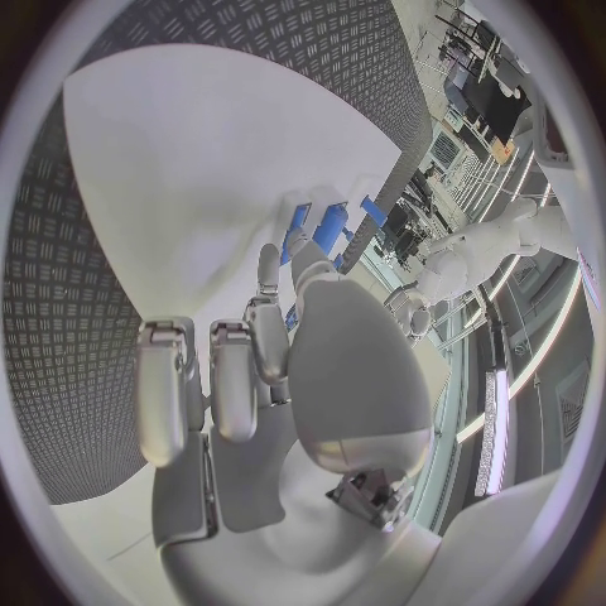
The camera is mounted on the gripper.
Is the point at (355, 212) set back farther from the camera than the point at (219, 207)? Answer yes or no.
yes
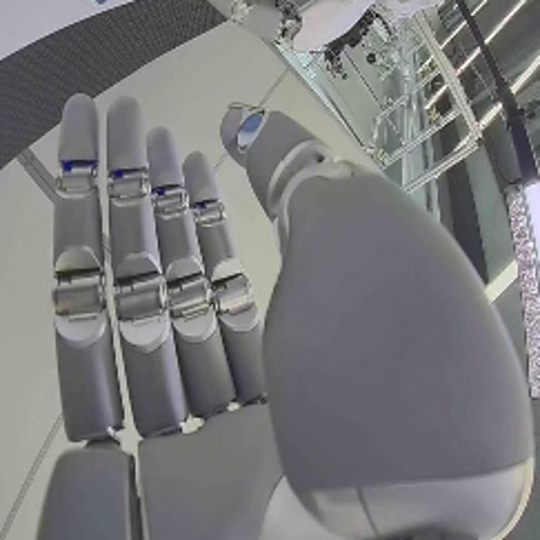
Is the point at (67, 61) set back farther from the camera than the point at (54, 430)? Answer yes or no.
no
